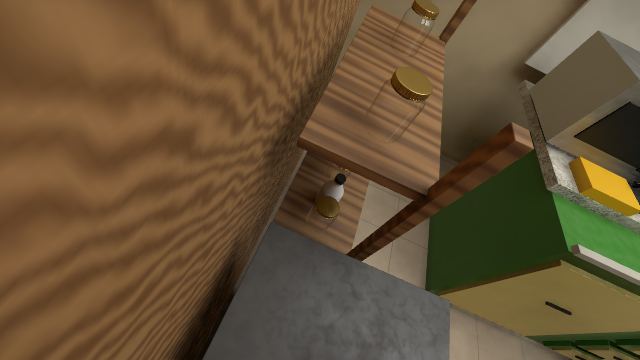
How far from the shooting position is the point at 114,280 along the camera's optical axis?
20.8 centimetres

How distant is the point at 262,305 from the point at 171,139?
0.467m

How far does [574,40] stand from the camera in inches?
56.73

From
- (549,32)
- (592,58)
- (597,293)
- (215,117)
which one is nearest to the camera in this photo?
(215,117)

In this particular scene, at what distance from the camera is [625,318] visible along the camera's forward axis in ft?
3.637

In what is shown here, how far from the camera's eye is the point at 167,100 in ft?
0.566

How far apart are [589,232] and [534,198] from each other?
0.705 feet

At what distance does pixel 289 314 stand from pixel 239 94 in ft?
1.558

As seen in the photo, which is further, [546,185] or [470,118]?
[470,118]

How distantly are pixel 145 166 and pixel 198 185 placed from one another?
0.109 metres

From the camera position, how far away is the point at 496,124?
203.7cm

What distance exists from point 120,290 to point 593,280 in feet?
4.801

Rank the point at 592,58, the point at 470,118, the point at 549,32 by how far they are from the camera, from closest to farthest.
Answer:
the point at 592,58, the point at 549,32, the point at 470,118

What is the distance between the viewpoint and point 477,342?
1555mm

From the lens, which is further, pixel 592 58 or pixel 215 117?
pixel 592 58

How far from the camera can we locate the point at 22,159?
0.103 metres

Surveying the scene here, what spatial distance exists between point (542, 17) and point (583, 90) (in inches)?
26.20

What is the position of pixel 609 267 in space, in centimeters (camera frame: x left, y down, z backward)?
(-99.7, 30.1, -88.7)

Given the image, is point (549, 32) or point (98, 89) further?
point (549, 32)

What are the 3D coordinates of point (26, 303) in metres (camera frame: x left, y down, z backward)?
(0.154, 0.065, -0.135)

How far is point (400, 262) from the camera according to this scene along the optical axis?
5.551 ft

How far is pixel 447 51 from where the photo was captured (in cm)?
176.0

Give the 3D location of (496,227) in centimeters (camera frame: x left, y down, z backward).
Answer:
(-89.6, 24.1, -130.8)
